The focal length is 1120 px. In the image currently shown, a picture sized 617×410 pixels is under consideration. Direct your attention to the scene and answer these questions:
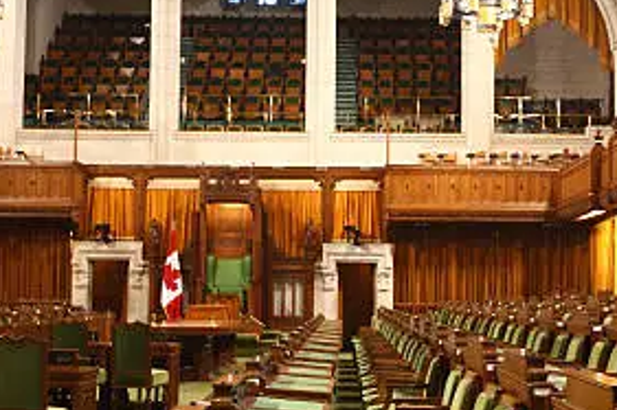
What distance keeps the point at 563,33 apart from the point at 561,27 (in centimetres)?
19

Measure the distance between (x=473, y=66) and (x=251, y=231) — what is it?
612 cm

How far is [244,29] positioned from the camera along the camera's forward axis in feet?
91.3

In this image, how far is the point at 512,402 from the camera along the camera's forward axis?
435 cm

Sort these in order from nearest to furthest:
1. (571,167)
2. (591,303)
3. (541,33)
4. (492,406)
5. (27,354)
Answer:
(492,406) < (27,354) < (591,303) < (571,167) < (541,33)

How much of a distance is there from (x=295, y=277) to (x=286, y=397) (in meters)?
14.9

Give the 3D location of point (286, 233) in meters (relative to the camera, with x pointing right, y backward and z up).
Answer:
(-0.40, -20.73, -0.53)

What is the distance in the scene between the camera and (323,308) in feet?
64.9

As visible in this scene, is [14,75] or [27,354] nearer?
[27,354]

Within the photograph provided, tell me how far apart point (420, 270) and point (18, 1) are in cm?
982

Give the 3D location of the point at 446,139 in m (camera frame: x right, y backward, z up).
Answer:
(2.78, -22.42, 1.32)

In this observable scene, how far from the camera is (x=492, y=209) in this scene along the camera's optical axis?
1962 centimetres

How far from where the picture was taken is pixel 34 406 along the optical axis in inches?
260

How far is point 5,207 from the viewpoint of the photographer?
2028cm

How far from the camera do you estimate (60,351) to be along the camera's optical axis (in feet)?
24.4

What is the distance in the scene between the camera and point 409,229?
67.1 feet

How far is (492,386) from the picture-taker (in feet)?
15.4

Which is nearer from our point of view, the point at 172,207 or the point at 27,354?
the point at 27,354

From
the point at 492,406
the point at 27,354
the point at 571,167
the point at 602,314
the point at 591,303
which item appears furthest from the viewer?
the point at 571,167

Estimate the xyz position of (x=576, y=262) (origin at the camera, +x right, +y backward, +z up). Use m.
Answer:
(4.91, -20.34, -1.05)

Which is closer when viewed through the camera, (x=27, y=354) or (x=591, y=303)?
(x=27, y=354)

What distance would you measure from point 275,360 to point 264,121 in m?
16.4

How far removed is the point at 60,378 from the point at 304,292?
13485 millimetres
